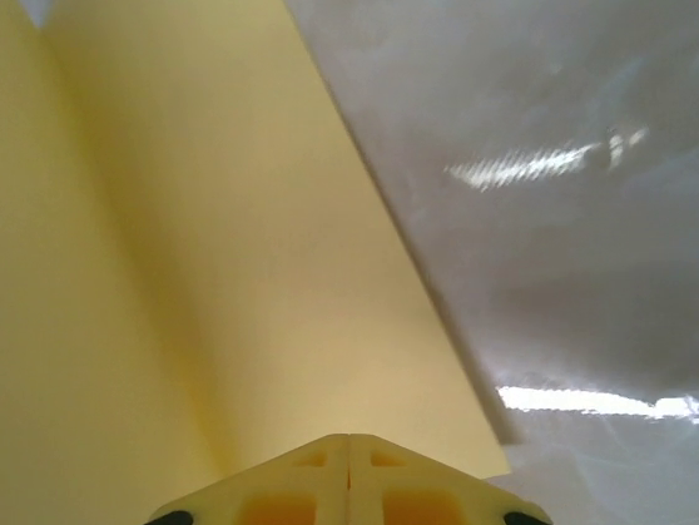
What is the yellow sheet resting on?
A shiny, greyish surface
closer one? the point at (496, 204) / the point at (191, 54)
point at (496, 204)
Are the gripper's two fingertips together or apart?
The two fingertips are together, meeting at the centre.
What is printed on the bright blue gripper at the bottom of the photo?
The gripper is yellow, not blue, and no print is visible on it.
please estimate depth for the point at (598, 405)
In cm, please. No need to be exact. Number only.
11
